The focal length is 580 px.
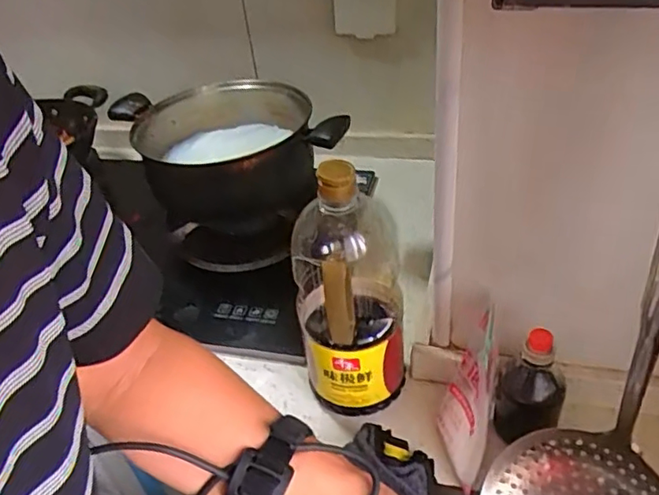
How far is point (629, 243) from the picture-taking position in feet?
1.82

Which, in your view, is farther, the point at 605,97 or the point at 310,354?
the point at 310,354

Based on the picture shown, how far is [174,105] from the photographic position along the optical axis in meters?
0.85

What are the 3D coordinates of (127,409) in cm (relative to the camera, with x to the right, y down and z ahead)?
(-13.4, 10.7, 38.3)

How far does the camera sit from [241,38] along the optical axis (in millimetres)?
1021

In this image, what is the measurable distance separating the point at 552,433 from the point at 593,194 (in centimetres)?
22.2

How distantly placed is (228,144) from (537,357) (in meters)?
0.59

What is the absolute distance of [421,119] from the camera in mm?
996

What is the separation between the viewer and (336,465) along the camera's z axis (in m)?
0.39

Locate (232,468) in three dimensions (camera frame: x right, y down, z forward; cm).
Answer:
(-6.2, 14.1, 37.0)

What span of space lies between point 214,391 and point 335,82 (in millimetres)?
725

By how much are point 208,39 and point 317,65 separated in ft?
0.70

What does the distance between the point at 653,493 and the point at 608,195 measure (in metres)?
0.26

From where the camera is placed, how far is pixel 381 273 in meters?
0.63

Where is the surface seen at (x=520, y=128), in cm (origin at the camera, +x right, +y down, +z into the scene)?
(16.9, -10.6, 51.2)

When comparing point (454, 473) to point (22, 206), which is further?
point (454, 473)

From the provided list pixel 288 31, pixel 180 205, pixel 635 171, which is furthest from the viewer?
pixel 288 31

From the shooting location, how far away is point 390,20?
898mm

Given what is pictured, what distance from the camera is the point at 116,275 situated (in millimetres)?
347

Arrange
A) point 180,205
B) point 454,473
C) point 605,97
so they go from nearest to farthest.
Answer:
point 605,97 → point 454,473 → point 180,205

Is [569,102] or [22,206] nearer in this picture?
[22,206]

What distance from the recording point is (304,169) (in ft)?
2.61

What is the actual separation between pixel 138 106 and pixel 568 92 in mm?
617
